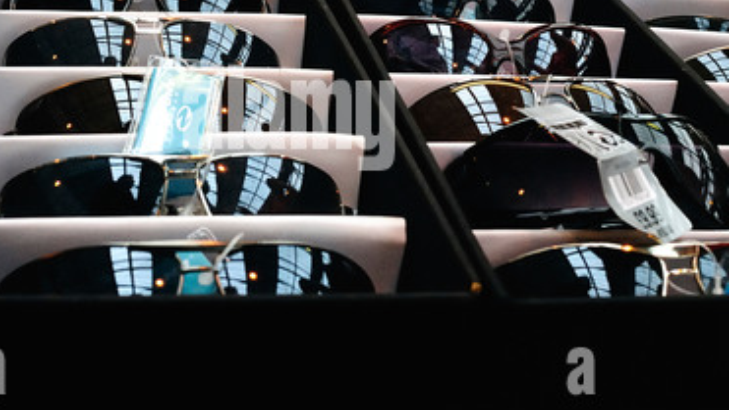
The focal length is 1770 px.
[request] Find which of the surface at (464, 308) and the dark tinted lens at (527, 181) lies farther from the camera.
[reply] the dark tinted lens at (527, 181)
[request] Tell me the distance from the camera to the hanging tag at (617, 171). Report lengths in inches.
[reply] 26.5 inches
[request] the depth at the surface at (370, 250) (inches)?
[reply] 25.8 inches
